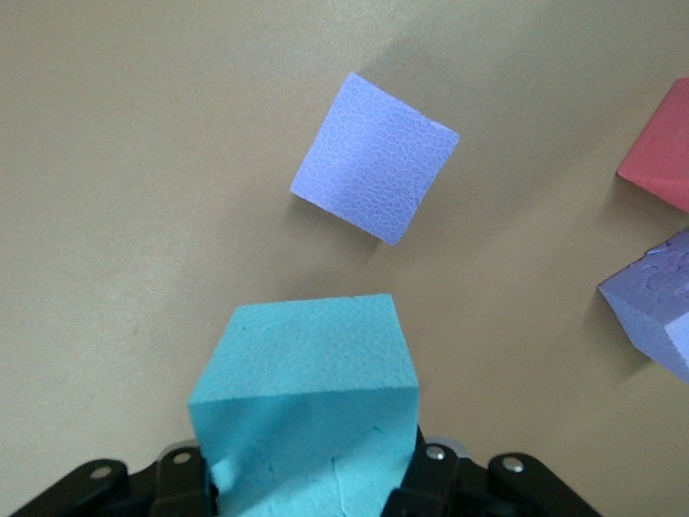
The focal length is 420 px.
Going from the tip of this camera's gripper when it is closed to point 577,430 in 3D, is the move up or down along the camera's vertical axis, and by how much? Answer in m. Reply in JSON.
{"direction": "down", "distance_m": 0.070}

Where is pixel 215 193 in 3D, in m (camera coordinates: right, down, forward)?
(-0.080, -0.041, 0.253)

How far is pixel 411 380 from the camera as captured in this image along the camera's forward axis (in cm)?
10.7

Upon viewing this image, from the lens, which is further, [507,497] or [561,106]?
[561,106]

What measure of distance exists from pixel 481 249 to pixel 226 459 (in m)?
0.20

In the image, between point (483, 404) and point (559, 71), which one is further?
point (483, 404)

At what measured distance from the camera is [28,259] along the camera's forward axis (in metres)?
0.27

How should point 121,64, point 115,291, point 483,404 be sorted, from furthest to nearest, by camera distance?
point 483,404, point 115,291, point 121,64

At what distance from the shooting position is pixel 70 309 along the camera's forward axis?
0.910 feet

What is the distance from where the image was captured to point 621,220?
26.1 cm

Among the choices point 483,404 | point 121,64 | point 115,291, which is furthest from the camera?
point 483,404

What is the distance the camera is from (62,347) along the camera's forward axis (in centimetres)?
28.7

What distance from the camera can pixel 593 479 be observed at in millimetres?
330

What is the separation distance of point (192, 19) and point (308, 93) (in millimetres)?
72

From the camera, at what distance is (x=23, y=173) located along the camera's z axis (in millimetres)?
248

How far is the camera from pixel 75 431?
1.016ft

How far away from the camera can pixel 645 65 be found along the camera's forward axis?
0.23 meters

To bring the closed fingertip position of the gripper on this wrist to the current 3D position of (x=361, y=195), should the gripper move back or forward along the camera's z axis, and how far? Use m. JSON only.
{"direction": "forward", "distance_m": 0.031}

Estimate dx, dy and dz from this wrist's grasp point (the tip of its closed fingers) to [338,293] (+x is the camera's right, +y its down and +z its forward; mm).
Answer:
(5, -38, 112)

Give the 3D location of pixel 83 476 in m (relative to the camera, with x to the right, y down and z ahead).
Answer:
(-0.065, 0.053, 0.102)

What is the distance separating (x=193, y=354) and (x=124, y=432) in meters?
0.09

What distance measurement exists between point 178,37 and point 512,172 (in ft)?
0.68

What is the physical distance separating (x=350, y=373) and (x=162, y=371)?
0.754 feet

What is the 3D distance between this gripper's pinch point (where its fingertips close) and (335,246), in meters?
0.12

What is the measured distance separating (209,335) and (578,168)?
0.26 metres

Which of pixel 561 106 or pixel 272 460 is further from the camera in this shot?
pixel 561 106

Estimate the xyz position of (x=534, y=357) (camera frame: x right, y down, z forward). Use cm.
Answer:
(13.2, 6.8, 29.2)
